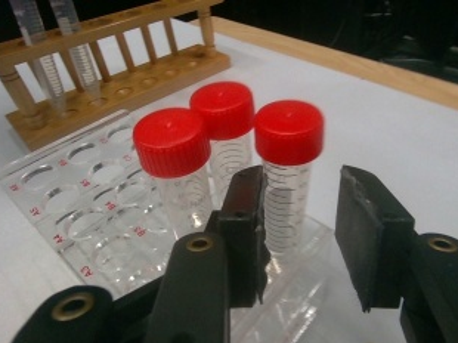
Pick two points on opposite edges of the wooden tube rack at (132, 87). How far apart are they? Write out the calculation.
Actual size ≈ 21.7 cm
Edges: (12, 97), (214, 44)
Size in pixels = √((214 - 12)² + (97 - 44)²) = 209 px
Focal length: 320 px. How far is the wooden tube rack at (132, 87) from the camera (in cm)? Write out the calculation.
Depth = focal length × actual size / size in pixels = 320 × 21.7 / 209 = 33.2 cm
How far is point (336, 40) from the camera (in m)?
1.496
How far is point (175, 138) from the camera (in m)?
0.087
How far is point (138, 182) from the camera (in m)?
0.158
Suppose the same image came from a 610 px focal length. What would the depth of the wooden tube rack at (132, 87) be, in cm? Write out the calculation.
Depth = focal length × actual size / size in pixels = 610 × 21.7 / 209 = 63.3 cm
